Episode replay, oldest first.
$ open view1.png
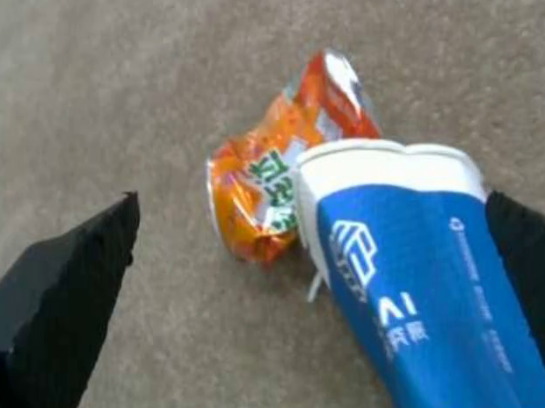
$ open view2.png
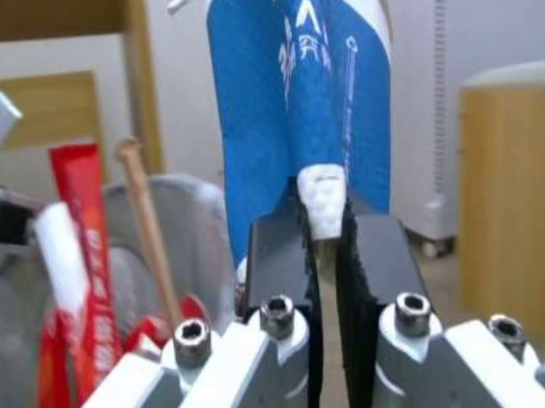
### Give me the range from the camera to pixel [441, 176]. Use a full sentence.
From the viewpoint of this photo, pixel [441, 176] is 123.5 centimetres away.

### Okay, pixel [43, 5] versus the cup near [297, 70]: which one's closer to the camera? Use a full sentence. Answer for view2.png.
Of the cup near [297, 70] and pixel [43, 5], the one nearer the lens is the cup near [297, 70].

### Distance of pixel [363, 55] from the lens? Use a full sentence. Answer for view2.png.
The camera sees pixel [363, 55] at a depth of 15.3 centimetres.

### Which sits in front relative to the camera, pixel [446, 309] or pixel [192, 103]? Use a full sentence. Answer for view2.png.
Between pixel [192, 103] and pixel [446, 309], the nearer to the camera turns out to be pixel [446, 309].

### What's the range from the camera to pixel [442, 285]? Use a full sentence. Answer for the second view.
The estimated depth of pixel [442, 285] from the camera is 114.2 centimetres.

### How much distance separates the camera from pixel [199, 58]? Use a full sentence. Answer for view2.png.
Relative to the camera, pixel [199, 58] sits at a depth of 152.0 centimetres.

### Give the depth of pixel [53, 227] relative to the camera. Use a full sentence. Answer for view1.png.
The photo places pixel [53, 227] at a depth of 41.5 centimetres.

